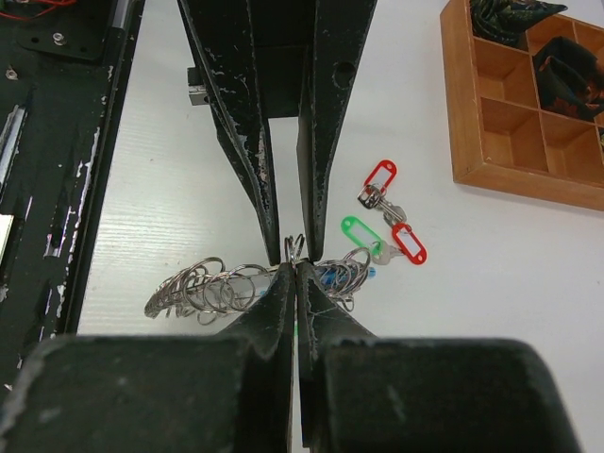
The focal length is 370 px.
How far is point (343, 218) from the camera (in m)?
0.369
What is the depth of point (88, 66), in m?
0.345
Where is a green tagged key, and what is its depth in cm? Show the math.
Position in the image: (360, 233)
Edges: (343, 219), (380, 251)
Size in pixels = sqrt((380 - 343)**2 + (251 - 219)**2) = 49 px
Physical size ~ 4.9 cm
Distance = focal length * physical size / size in pixels = 370 * 4.9 / 49 = 37.0 cm
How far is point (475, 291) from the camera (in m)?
0.383
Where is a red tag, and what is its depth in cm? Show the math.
Position in the image: (403, 235)
Edges: (396, 224), (422, 262)
Size in pixels = sqrt((422 - 396)**2 + (262 - 224)**2) = 46 px
Physical size ~ 4.7 cm
Distance = focal length * physical size / size in pixels = 370 * 4.7 / 46 = 37.8 cm
